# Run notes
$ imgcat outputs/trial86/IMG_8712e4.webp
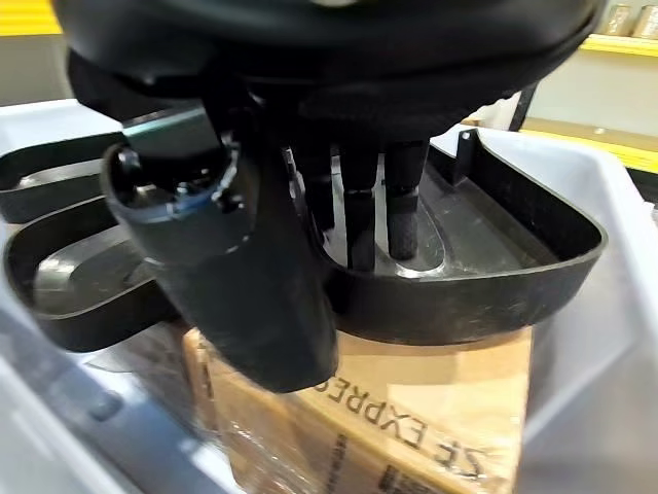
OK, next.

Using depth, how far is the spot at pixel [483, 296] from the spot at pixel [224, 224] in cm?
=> 8.9 cm
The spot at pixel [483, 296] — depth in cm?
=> 10.4 cm
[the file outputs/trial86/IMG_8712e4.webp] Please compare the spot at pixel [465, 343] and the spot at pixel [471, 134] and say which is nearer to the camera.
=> The spot at pixel [465, 343]
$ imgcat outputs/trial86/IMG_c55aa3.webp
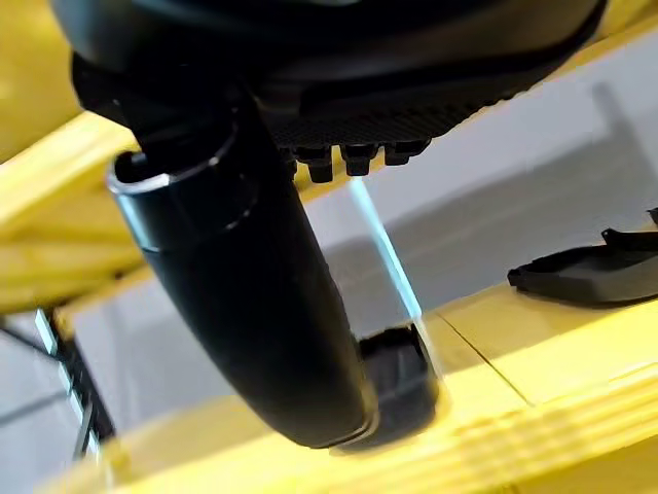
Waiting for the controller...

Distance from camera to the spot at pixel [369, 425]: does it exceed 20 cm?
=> No
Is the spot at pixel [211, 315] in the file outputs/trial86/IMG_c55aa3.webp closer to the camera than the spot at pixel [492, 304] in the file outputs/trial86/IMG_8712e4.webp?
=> Yes
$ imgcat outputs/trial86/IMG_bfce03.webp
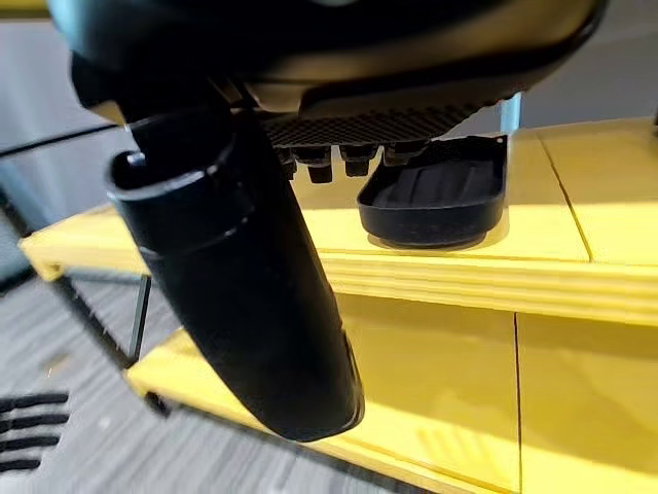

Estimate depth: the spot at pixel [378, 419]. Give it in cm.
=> 54.6 cm
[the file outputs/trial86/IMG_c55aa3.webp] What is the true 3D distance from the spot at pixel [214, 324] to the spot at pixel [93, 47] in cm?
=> 4.9 cm
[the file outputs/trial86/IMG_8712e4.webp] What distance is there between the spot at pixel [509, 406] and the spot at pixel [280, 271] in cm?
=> 10.1 cm
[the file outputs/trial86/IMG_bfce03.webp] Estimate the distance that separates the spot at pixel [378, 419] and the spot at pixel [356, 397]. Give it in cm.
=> 52.3 cm
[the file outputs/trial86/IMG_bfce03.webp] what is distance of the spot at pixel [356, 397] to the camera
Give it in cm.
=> 9.1 cm
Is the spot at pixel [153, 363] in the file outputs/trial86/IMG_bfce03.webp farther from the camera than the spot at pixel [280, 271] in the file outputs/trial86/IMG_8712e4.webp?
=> Yes
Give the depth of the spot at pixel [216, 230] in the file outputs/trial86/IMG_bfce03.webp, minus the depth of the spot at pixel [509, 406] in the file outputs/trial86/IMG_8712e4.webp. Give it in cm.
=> -5.3 cm
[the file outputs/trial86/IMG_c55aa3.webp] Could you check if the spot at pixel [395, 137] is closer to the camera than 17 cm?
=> Yes
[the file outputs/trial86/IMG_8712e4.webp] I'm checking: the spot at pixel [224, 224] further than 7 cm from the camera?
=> No
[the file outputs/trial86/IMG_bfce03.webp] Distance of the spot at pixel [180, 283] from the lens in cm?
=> 6.1 cm
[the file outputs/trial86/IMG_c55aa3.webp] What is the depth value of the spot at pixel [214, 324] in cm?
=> 6.4 cm
